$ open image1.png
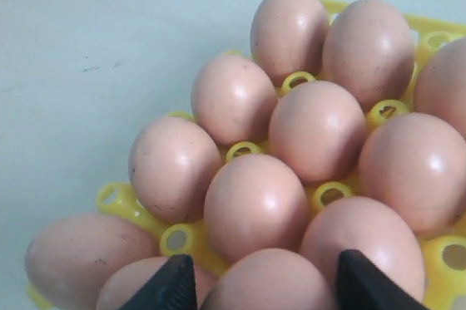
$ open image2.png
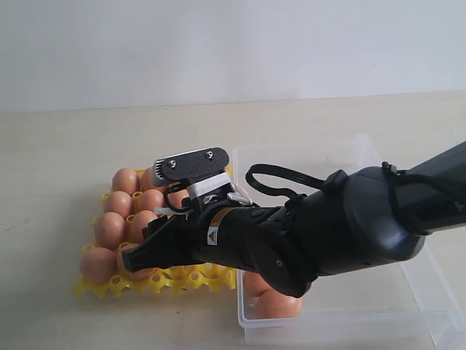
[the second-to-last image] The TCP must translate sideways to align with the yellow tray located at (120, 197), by 66 millimetres to the left.
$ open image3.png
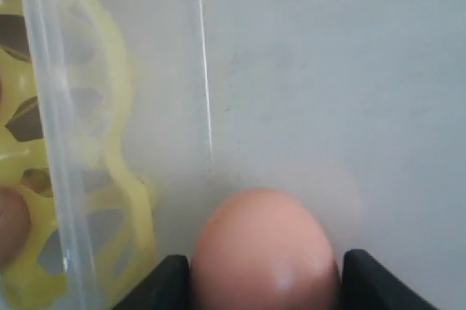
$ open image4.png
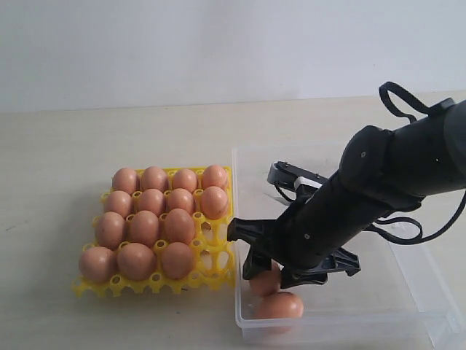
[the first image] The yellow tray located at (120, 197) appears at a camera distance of 192 millimetres.
